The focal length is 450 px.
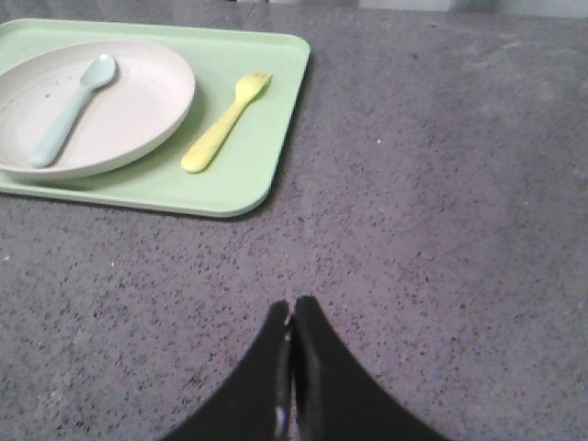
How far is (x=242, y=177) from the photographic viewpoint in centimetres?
36.9

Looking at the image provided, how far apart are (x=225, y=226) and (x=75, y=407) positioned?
0.483 feet

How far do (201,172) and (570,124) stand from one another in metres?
0.330

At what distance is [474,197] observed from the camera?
35.3cm

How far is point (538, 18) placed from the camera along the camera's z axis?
21.55 inches

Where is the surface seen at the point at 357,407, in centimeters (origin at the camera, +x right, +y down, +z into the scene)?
(1.0, 3.0, 6.8)

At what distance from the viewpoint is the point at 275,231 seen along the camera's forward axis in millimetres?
333

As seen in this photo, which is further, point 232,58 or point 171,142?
point 232,58

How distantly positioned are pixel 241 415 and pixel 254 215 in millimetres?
280

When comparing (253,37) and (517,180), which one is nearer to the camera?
(517,180)

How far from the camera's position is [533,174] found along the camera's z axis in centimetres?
36.8

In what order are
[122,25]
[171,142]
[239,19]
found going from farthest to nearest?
[239,19] → [122,25] → [171,142]

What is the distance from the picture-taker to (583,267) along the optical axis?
0.306 m

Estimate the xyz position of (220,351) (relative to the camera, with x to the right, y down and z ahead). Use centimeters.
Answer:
(-4.2, 8.5, 27.3)

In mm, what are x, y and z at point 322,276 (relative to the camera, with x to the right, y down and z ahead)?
(21, 45, 306)

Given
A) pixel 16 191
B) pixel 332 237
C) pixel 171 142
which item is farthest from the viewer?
pixel 171 142

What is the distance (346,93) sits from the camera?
45.2 cm

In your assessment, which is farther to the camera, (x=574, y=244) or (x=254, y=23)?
(x=254, y=23)

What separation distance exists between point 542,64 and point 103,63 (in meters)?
0.455

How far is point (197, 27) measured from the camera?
55.7cm

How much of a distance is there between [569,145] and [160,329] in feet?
1.184

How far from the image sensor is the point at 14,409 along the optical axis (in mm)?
252

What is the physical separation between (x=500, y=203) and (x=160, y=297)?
0.847 ft
